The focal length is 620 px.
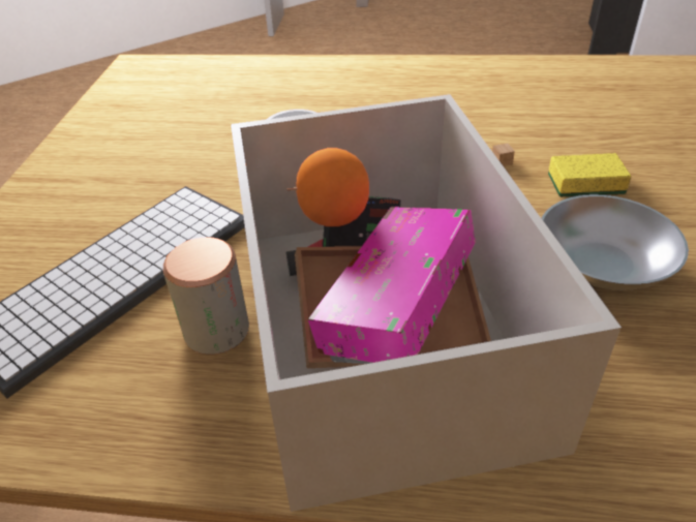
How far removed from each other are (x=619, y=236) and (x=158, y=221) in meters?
0.593

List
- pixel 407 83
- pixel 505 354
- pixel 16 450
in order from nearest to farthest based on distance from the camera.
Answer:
pixel 505 354 → pixel 16 450 → pixel 407 83

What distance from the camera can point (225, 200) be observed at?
0.889 m

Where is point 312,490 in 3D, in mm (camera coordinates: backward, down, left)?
(-527, 192, 30)

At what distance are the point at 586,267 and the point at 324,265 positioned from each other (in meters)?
0.330

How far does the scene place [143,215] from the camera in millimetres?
844

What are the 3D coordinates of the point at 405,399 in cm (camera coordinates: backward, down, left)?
(-46.8, 10.3, -4.3)

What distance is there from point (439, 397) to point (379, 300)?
95mm

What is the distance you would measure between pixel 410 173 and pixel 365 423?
40.0 centimetres

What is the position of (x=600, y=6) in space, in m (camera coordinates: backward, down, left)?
(-2.501, -1.012, -1.003)

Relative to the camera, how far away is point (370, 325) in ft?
1.639

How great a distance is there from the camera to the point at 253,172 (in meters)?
0.745

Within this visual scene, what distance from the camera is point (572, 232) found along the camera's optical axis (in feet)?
2.598

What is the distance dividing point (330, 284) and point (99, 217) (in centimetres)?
41.9

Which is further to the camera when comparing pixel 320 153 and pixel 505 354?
pixel 320 153

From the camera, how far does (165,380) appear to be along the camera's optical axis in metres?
0.651

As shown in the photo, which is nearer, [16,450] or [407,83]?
[16,450]

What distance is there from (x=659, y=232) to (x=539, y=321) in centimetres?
28.0

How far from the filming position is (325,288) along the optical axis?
0.622m

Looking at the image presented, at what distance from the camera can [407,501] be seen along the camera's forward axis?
1.794 ft

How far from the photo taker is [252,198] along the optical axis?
2.528ft

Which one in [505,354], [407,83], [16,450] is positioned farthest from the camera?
[407,83]
